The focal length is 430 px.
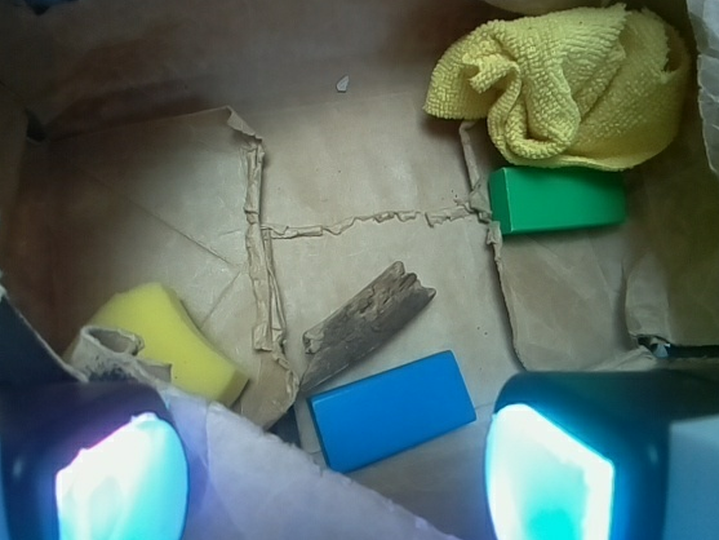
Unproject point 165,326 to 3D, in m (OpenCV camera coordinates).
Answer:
(-0.066, 0.019, 0.140)

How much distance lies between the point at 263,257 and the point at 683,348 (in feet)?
0.60

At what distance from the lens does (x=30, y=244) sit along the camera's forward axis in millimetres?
156

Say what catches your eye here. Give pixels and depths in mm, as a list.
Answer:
- smooth yellow sponge (173, 340): 139 mm
- green block (556, 199): 195 mm
- yellow cloth (567, 85): 158 mm
- blue block (393, 408): 171 mm

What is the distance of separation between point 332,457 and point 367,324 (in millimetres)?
53

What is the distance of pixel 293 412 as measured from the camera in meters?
0.17

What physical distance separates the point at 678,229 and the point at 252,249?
18.3 centimetres

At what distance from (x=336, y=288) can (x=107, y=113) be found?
0.13 meters

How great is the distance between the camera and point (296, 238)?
190 mm

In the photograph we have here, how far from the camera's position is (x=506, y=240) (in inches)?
8.11

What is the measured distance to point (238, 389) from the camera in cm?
14.7

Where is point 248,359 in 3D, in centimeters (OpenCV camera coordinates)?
(-4.5, 3.7, 17.1)

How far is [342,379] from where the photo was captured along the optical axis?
178mm

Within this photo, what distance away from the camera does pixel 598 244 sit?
214 mm

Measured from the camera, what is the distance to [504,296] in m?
0.20
